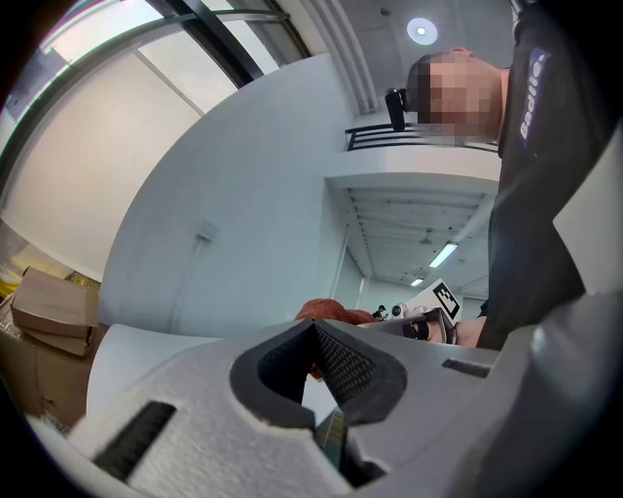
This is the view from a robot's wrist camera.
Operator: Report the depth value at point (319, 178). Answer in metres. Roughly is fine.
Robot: 1.5
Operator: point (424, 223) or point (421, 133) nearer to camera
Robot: point (421, 133)
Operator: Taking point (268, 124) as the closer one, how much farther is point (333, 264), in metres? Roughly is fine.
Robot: 1.3
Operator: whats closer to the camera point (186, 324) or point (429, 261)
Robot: point (186, 324)
